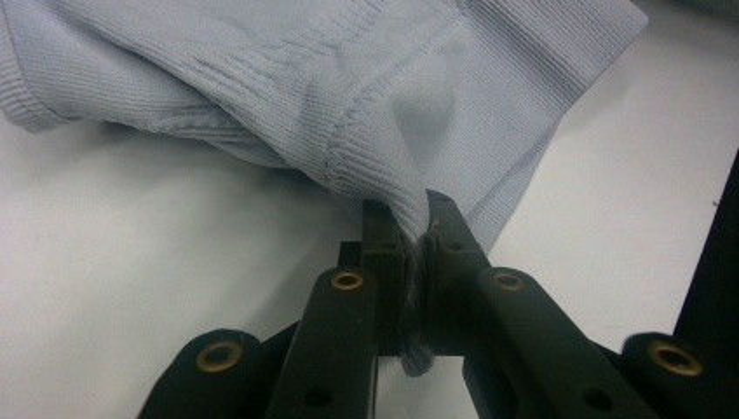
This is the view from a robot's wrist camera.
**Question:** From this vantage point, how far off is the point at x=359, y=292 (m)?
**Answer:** Around 0.069 metres.

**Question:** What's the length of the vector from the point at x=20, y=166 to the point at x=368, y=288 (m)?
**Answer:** Somewhere around 0.127 metres.

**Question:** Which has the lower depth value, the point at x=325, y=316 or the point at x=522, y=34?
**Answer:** The point at x=325, y=316 is nearer the lens.

